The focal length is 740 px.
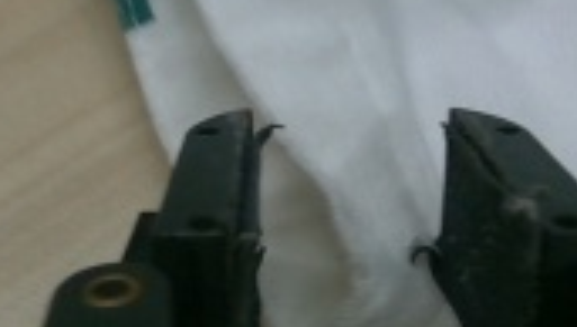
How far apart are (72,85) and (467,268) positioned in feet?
0.27

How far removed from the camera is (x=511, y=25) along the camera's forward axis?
0.500 feet

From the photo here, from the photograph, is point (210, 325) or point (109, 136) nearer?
point (210, 325)

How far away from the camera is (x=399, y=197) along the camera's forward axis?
0.395ft

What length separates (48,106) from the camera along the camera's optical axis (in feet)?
0.45

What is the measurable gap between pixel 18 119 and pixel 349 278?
0.223 ft

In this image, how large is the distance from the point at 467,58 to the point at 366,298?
0.06 metres

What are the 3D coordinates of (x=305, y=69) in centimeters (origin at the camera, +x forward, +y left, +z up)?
(12.8, -0.3, 1.7)

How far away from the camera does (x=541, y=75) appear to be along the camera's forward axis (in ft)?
0.48

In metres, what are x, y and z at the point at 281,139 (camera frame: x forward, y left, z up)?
(0.118, 0.001, 0.004)

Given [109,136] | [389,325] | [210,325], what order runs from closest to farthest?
[210,325] → [389,325] → [109,136]

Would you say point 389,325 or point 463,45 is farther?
point 463,45

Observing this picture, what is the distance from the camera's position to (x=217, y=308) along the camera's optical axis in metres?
0.07

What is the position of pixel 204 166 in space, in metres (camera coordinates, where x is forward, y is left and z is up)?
(0.084, 0.010, 0.000)

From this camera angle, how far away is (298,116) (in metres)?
0.12

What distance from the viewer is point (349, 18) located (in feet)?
0.45

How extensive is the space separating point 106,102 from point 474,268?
7.4cm

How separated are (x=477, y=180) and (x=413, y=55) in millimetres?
57

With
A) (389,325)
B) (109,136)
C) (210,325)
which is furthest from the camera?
(109,136)

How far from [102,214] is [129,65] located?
0.088ft

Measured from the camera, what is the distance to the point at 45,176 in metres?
0.13

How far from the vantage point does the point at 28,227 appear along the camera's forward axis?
0.13 m

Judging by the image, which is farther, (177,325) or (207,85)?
(207,85)
